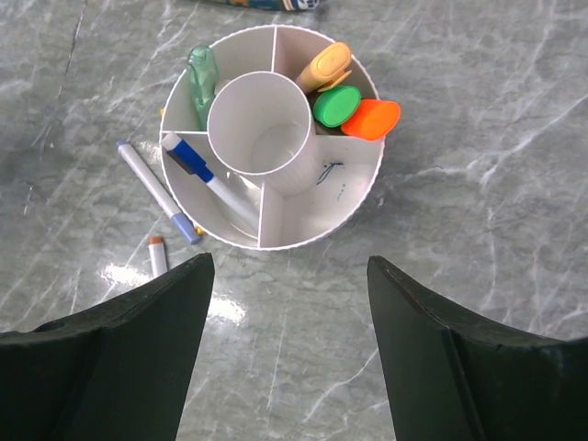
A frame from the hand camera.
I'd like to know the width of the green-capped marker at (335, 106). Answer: About 2.6 centimeters
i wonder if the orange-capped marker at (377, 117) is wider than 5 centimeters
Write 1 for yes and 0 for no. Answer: 0
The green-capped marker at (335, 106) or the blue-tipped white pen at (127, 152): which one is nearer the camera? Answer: The green-capped marker
